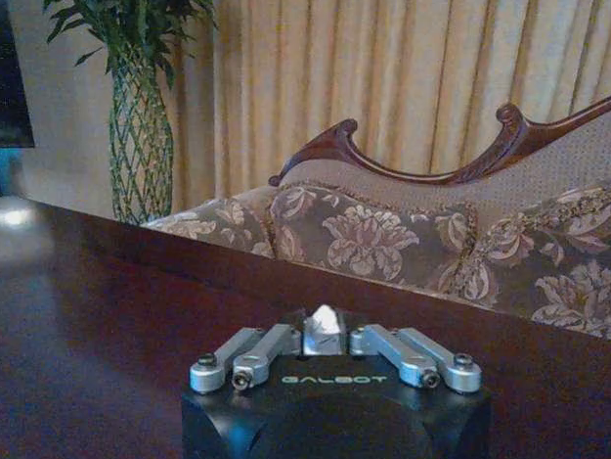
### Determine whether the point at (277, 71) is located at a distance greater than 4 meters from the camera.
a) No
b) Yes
a)

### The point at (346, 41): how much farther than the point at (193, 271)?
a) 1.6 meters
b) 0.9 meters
a)

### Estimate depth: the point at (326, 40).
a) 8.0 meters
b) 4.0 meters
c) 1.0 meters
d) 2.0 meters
d)

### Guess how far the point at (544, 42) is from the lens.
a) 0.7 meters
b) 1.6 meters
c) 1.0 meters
b)

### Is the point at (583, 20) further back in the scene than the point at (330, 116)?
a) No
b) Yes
a)

